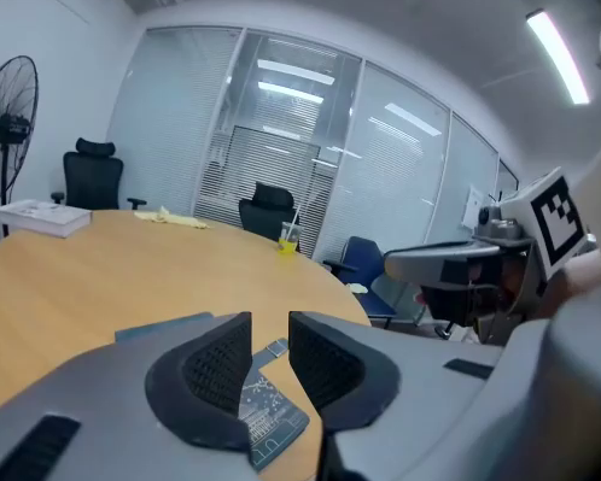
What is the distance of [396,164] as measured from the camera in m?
1.474

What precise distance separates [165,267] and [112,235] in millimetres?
226

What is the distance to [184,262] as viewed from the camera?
40.0cm

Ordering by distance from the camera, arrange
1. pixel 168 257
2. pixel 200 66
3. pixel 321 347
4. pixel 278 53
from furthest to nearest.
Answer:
1. pixel 278 53
2. pixel 200 66
3. pixel 168 257
4. pixel 321 347

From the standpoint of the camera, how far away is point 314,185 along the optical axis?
1.441m

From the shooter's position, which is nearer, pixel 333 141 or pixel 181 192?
pixel 181 192

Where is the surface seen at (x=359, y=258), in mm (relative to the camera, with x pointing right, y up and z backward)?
(461, -145, -1437)

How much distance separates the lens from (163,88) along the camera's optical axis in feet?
3.100

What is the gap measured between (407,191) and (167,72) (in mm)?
2394

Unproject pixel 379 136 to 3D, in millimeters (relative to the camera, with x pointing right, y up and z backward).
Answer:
(704, 863, -1386)

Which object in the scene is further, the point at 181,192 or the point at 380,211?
the point at 380,211

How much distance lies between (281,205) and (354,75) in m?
1.341

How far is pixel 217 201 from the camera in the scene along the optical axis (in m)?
1.340

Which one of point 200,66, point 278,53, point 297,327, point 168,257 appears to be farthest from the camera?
point 278,53

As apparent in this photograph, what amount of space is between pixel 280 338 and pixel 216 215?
1313mm

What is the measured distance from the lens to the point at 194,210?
1.310m

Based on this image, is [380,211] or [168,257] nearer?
[168,257]

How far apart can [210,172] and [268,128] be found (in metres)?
0.589

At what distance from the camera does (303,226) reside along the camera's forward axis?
4.978 feet

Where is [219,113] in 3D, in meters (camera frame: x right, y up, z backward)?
(-0.610, 0.994, -1.125)

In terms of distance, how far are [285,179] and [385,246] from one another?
1.094 m

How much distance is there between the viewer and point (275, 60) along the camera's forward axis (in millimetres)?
1089

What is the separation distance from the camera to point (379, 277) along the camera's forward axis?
169.8cm
